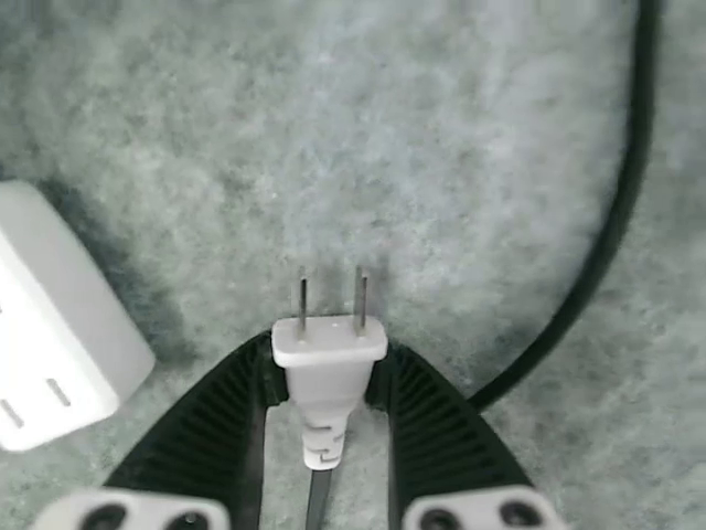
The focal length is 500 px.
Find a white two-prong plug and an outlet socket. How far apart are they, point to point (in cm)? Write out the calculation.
White two-prong plug: pixel (327, 363), depth ≈ 10.4 cm
Outlet socket: pixel (50, 330), depth ≈ 9.4 cm
Difference across the image ≈ 5.2 cm
Depth difference = 10.4 - 9.4 = 1.0 cm
Total distance = √(difference across the image² + depth difference²) = √(5.2² + 1.0²) = 5.3 cm
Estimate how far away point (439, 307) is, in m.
0.114
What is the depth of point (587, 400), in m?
0.125
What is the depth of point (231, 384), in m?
0.100
